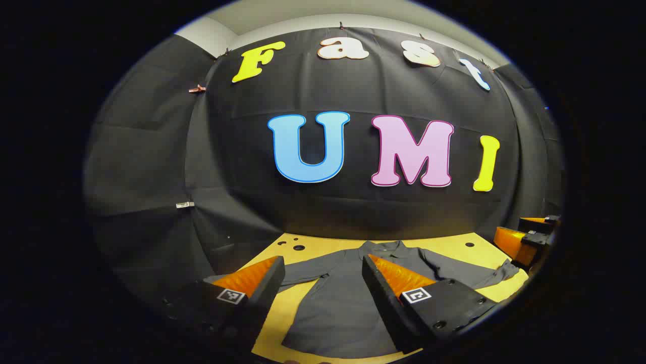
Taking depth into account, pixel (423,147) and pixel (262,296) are 68.1 cm apart.
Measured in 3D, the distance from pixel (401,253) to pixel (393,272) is 59.5 cm.
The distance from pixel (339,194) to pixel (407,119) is 45.3 cm.
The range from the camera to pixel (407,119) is 52.5 cm.
